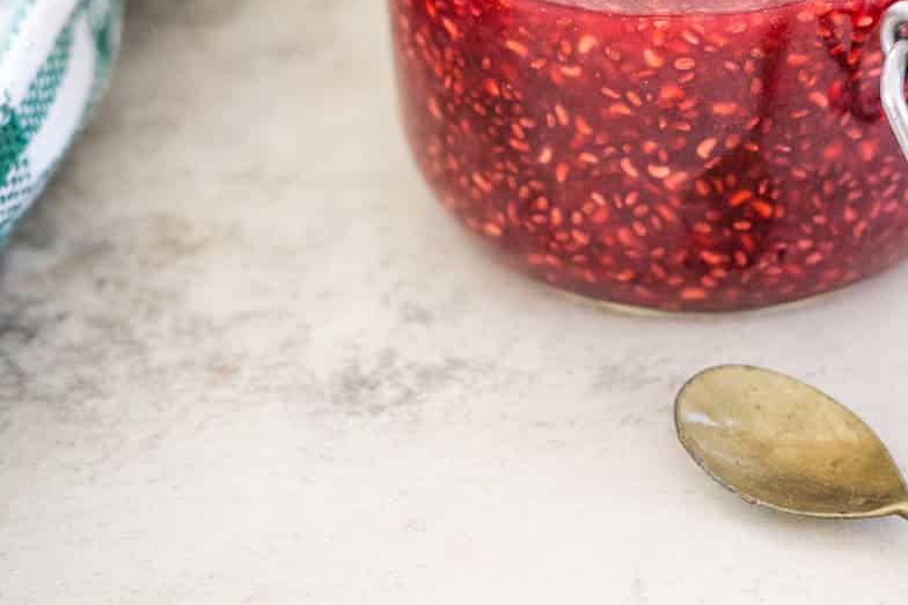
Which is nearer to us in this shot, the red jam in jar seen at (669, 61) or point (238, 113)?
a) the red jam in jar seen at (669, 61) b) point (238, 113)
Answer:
a) the red jam in jar seen at (669, 61)
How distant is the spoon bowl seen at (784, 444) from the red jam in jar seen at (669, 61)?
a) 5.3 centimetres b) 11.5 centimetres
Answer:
a) 5.3 centimetres
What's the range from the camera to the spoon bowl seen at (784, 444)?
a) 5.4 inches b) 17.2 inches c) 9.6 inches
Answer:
b) 17.2 inches
